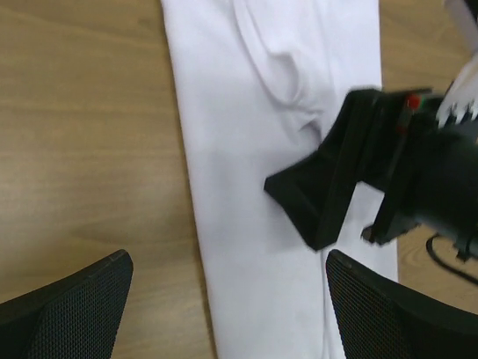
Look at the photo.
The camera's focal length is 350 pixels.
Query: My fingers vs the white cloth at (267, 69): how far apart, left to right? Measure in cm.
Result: The lateral shift required before the jaws line up with the white cloth at (267, 69) is 2.9 centimeters right.
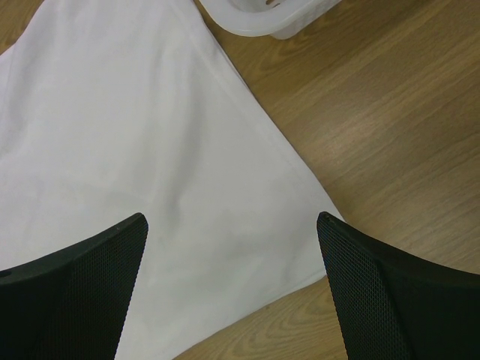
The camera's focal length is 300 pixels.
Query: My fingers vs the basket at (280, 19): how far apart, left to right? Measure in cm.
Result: The lateral shift required before the jaws line up with the basket at (280, 19) is 3.0 centimeters right.
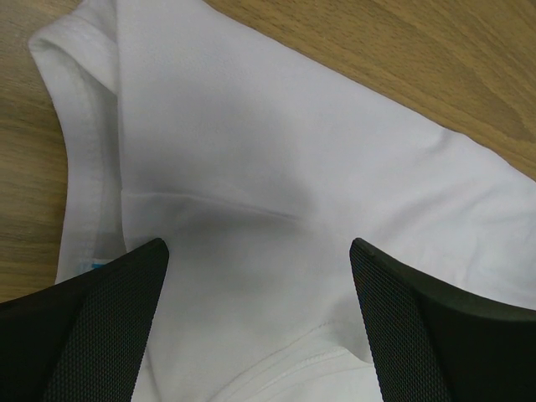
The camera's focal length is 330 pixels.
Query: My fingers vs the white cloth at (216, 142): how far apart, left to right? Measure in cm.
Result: The lateral shift required before the jaws line up with the white cloth at (216, 142) is 1.7 centimeters left.
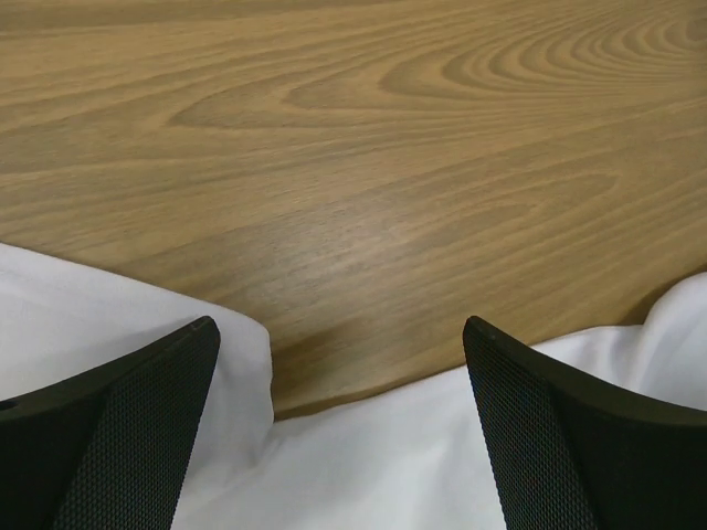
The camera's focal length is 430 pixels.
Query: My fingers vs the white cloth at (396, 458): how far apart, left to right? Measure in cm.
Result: The lateral shift required before the jaws line up with the white cloth at (396, 458) is 2.4 centimeters right.
